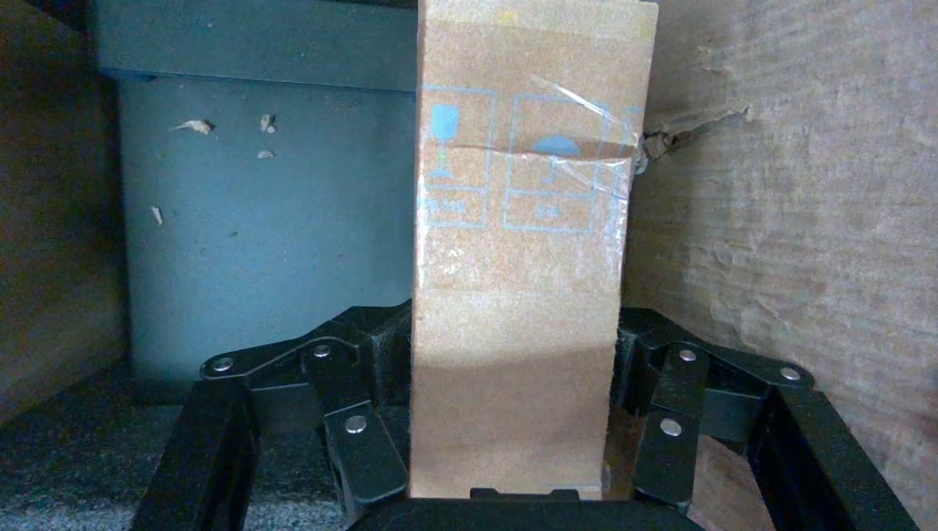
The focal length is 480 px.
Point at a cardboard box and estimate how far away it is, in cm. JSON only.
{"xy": [535, 65], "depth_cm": 11.1}
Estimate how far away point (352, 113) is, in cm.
25.6
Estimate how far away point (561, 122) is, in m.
0.113
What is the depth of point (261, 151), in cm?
25.2
